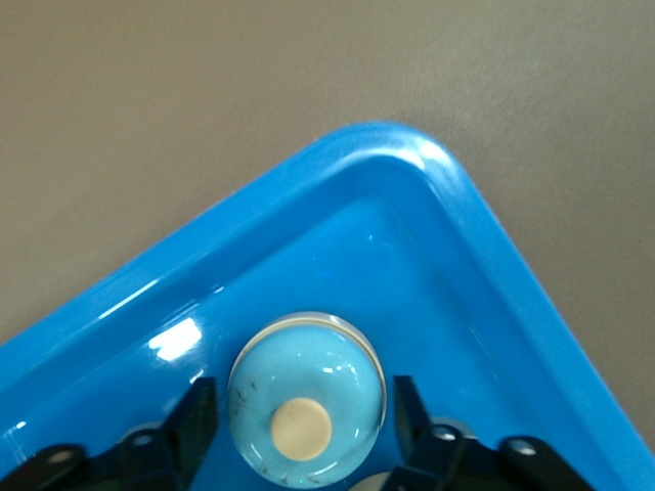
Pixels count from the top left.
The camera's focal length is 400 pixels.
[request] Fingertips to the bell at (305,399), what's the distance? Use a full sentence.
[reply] From the fingertips, the distance to the bell at (305,399) comes to 3.4cm.
